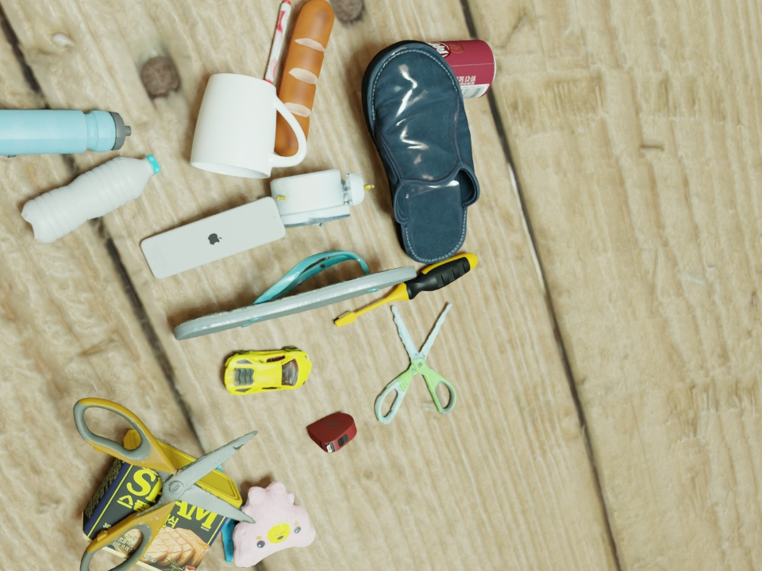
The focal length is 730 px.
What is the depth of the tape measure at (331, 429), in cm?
84.7
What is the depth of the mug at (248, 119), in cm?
72.3
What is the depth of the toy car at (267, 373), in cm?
81.7
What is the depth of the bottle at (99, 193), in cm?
70.4
